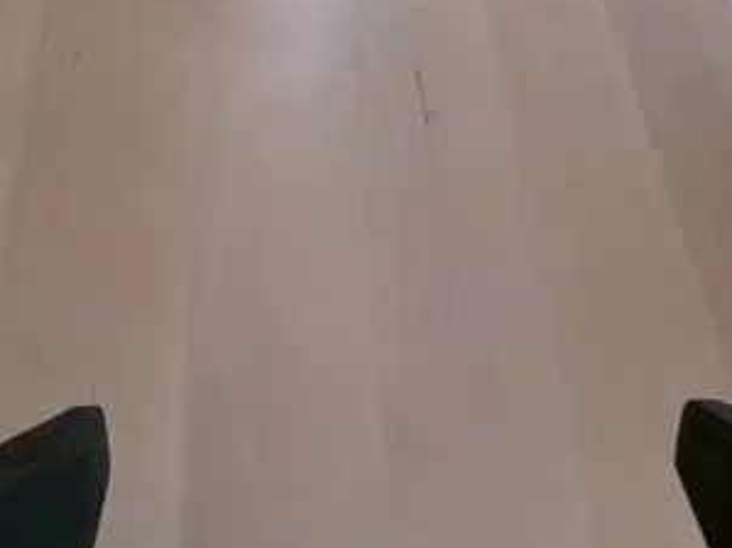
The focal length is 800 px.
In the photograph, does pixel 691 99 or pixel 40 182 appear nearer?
pixel 40 182

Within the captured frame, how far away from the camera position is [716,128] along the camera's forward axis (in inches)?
10.55

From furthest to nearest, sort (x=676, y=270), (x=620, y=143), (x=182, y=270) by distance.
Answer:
1. (x=620, y=143)
2. (x=676, y=270)
3. (x=182, y=270)

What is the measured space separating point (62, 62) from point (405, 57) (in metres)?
0.103

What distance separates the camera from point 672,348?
0.215 metres

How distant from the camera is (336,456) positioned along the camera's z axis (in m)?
0.178

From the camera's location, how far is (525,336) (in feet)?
0.680

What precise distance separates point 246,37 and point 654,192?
131 millimetres

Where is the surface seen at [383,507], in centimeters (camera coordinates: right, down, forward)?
(0.4, 5.2, 17.4)

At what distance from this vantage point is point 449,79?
254mm

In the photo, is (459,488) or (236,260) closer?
(459,488)

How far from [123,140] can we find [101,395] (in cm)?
7.5

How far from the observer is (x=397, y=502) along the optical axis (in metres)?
0.175

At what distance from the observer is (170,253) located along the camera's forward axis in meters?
0.197

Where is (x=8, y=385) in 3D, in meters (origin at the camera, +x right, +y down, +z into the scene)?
(-0.079, 0.025, 0.170)

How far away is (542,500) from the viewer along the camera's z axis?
183 millimetres

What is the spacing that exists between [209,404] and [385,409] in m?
0.041

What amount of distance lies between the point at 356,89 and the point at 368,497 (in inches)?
4.92

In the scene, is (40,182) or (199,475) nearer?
(199,475)

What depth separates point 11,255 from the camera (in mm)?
187

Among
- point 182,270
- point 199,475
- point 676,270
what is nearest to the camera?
point 199,475

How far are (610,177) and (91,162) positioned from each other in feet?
0.490

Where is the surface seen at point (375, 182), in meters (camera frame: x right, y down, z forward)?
(0.002, -0.025, 0.224)
